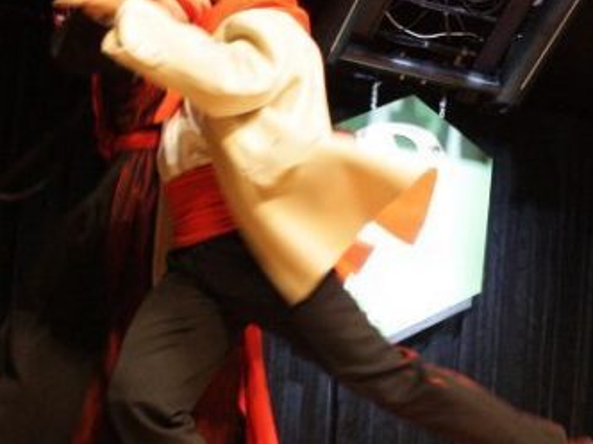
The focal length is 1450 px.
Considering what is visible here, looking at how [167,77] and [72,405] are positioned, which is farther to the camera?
[72,405]

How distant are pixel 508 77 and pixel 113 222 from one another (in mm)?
4478

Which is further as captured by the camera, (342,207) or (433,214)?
(433,214)

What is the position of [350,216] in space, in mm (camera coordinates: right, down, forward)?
(99, -10, 2656)

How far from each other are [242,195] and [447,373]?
0.52m

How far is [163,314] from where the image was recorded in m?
2.69

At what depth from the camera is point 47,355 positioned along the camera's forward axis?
309cm

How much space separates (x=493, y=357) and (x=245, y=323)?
575cm

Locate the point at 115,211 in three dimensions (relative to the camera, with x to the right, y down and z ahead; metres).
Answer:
(-0.38, -0.02, 3.15)

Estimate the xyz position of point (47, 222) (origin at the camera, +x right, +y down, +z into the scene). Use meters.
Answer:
(-1.23, 0.00, 7.39)

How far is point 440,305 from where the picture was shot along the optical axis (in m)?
8.04

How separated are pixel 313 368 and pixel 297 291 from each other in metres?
5.29

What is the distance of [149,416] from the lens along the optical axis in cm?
260

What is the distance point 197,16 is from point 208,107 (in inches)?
27.6

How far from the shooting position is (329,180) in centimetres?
264

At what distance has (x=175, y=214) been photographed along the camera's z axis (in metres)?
2.79

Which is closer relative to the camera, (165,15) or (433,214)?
(165,15)

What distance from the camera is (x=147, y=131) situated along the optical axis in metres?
3.20

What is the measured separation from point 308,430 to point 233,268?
5.30 meters

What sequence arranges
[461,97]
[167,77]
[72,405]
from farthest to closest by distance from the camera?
[461,97] > [72,405] > [167,77]

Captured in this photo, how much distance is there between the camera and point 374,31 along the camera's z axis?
7.03m

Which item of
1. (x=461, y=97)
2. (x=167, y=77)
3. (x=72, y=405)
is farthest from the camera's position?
(x=461, y=97)

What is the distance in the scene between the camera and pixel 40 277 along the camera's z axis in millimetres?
3178
